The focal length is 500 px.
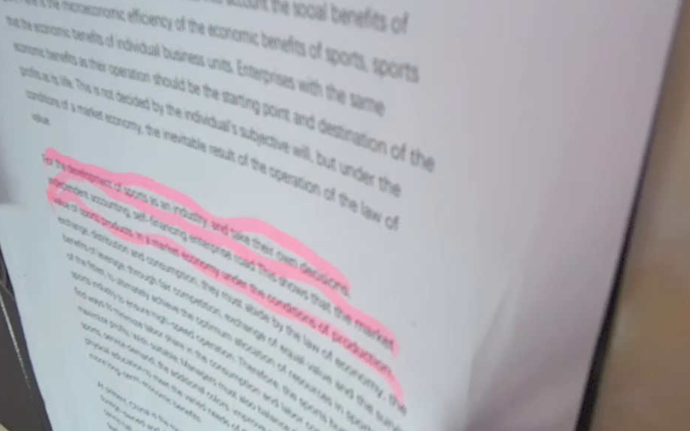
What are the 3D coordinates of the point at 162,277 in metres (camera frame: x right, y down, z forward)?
(-0.050, 0.017, 0.159)

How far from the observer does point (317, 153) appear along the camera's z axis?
0.102m

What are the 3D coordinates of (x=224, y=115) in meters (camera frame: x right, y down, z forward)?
(-0.024, -0.020, 0.116)

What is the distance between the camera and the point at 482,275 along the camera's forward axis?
0.293ft

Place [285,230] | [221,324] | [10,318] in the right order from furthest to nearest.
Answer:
1. [10,318]
2. [221,324]
3. [285,230]

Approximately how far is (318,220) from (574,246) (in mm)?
53

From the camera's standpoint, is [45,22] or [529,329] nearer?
[529,329]

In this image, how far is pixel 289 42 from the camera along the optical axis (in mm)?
97

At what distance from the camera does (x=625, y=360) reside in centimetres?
7.9

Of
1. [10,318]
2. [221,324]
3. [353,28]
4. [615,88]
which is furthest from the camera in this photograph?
[10,318]

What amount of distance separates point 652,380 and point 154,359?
0.153m

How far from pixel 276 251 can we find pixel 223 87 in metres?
0.035

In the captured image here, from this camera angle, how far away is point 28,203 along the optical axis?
19.8 cm

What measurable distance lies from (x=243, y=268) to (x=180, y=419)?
8.0 centimetres

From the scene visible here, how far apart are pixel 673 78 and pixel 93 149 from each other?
0.148 m

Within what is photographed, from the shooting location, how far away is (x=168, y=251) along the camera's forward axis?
5.97 inches

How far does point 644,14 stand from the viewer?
6.1cm

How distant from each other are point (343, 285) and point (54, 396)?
0.194m

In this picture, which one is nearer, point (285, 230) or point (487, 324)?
point (487, 324)

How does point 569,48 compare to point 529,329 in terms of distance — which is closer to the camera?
point 569,48

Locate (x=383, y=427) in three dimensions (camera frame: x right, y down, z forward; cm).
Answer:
(1.0, 4.8, 12.0)

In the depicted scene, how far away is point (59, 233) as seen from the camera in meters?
0.192

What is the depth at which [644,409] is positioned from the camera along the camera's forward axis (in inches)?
3.14
